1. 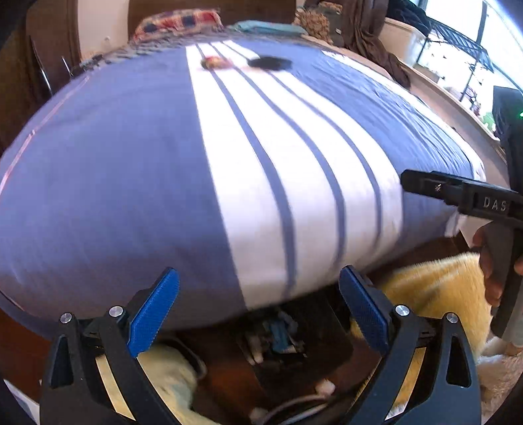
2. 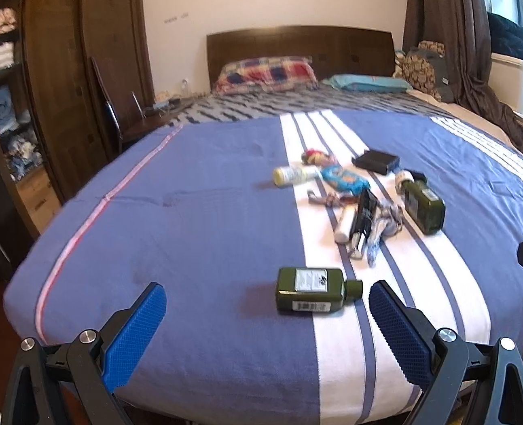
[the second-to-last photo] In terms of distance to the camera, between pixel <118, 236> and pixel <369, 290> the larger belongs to pixel <118, 236>.
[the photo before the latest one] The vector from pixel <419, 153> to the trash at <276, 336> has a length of 52.5 cm.
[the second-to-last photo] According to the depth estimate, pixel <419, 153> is 23.4 cm from the camera.
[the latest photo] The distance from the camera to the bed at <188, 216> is 38.8 cm.
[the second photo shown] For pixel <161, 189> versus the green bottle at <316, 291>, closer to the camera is the green bottle at <316, 291>.
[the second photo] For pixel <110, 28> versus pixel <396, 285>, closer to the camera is pixel <396, 285>.
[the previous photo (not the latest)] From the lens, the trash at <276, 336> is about 47.5 cm away.
